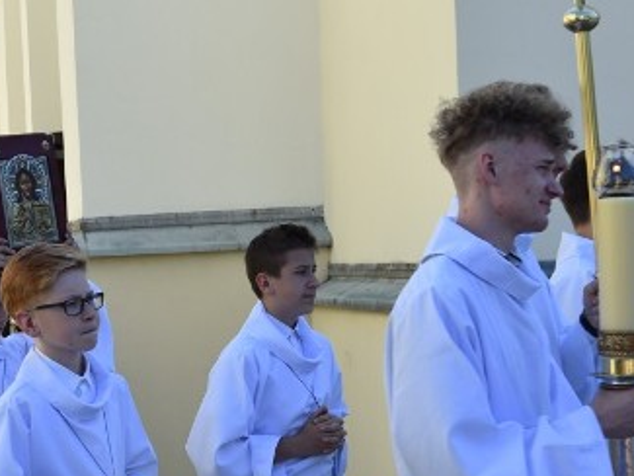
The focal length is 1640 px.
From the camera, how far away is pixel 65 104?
1006 cm

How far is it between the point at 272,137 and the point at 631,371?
21.8 feet

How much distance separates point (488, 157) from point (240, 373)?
1.87m

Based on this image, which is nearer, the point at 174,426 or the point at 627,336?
the point at 627,336

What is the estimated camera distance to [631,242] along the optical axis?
315cm

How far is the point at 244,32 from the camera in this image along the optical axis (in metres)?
9.77

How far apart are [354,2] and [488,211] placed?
562 cm

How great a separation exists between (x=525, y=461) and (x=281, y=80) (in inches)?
266

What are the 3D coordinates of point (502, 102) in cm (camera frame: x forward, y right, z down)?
(341, 39, -28)

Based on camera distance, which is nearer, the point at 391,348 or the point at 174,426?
the point at 391,348

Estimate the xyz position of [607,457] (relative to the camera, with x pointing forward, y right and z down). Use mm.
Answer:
(3251, 582, 439)

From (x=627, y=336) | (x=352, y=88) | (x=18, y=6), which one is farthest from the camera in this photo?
(x=18, y=6)

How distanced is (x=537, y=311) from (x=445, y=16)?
3.85 meters

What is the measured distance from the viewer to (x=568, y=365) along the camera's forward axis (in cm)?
401

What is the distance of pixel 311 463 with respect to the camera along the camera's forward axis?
521 centimetres

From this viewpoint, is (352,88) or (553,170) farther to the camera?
(352,88)

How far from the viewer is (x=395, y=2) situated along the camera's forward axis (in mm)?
8092

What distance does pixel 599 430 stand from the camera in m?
3.26

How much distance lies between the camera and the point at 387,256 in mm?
8355

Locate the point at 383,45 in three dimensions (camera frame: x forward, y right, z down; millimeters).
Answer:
(8336, 337, -971)

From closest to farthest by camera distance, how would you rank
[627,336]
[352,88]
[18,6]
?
[627,336], [352,88], [18,6]

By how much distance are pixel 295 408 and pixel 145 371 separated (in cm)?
441

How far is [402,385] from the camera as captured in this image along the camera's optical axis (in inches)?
131
